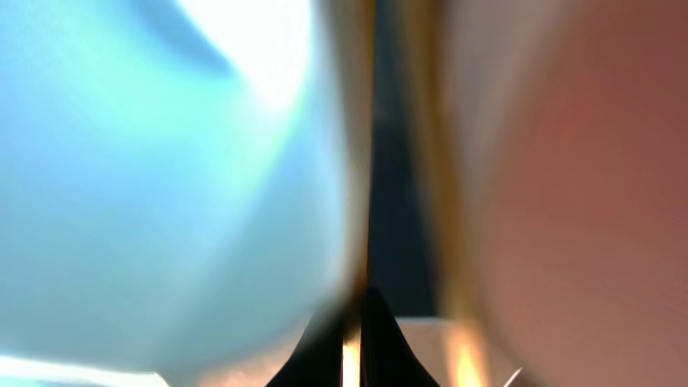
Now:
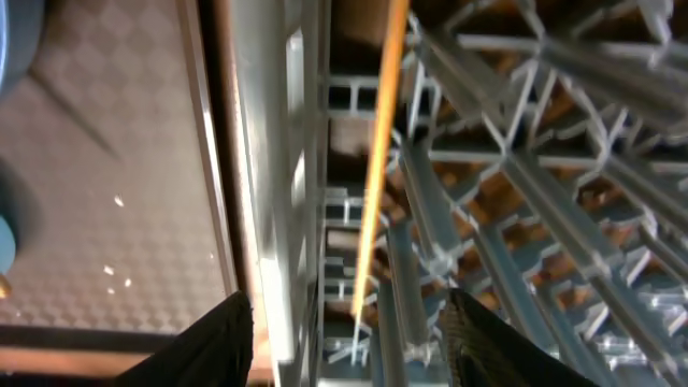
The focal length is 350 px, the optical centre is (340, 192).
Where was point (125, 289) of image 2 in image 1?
out of view
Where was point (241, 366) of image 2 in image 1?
on the gripper
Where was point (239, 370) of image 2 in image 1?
on the gripper
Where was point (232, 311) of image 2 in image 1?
on the gripper
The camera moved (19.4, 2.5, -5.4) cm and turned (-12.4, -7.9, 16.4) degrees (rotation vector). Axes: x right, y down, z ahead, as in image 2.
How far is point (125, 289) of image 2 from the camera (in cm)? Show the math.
In image 1: out of view, so can't triangulate
Depth ≈ 26.3 cm
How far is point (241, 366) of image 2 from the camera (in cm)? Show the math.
In image 1: it moves with the camera, so can't triangulate
Depth ≈ 8.4 cm
